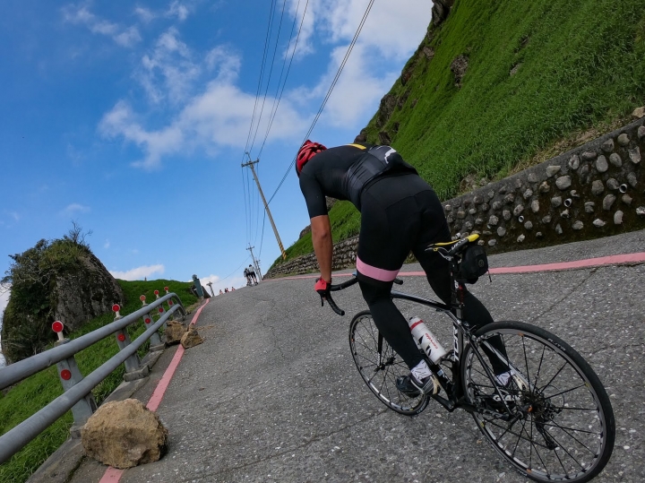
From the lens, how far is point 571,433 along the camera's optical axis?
2.29 m

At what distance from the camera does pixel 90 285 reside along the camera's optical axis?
70.1ft

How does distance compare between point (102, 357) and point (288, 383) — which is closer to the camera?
point (288, 383)

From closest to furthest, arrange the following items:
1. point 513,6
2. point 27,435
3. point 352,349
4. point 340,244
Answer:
1. point 27,435
2. point 352,349
3. point 340,244
4. point 513,6

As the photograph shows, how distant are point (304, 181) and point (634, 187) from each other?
16.2ft

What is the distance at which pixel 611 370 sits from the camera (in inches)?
111

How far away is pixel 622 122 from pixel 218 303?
13.6 m

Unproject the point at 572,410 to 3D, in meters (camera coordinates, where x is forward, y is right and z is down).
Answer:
(2.50, 1.44, 0.97)

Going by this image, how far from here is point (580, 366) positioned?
1854mm

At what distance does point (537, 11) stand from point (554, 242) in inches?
678

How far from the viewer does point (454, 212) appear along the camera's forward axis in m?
9.41

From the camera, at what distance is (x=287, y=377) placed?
15.4 ft

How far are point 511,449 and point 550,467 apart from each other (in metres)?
0.19

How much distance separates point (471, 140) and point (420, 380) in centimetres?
1207

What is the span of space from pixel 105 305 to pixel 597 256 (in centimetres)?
2180

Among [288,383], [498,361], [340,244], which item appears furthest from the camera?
[340,244]

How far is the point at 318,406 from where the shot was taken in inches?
145

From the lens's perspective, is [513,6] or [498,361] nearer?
[498,361]

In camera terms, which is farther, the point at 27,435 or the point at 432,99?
the point at 432,99

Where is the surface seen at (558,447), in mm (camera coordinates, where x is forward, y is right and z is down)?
(2234, 1209, 1055)

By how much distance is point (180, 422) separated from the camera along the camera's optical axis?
13.5ft

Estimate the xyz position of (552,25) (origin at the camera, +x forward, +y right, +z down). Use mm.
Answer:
(15438, 8132, -7641)

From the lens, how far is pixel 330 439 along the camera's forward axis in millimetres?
3064
